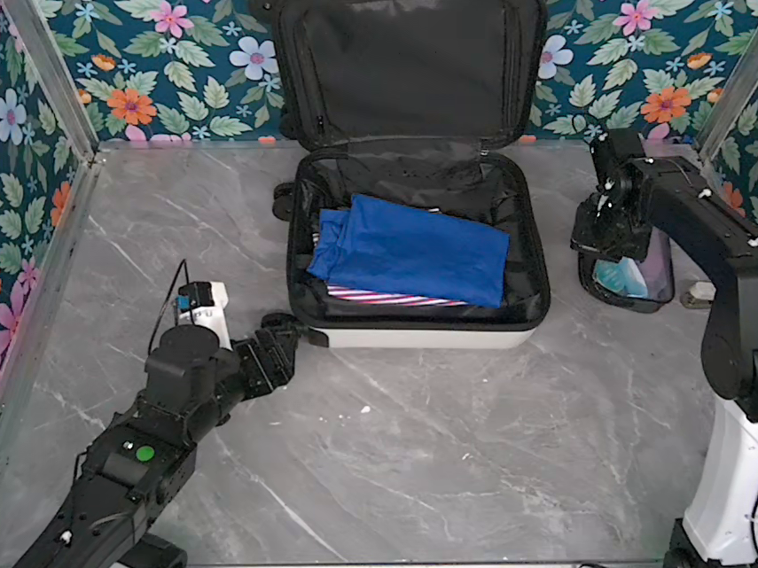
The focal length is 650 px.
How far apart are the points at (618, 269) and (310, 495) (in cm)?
56.6
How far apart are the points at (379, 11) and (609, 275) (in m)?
0.528
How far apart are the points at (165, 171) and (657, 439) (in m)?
0.904
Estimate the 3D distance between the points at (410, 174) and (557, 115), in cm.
32.9
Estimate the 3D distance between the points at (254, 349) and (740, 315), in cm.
47.1
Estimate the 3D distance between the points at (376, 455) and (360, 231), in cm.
32.5
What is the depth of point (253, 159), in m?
1.207
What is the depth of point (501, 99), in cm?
100.6
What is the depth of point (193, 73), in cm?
114.0
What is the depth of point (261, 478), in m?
0.849
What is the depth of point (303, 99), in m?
1.003
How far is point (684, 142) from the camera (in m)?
1.251
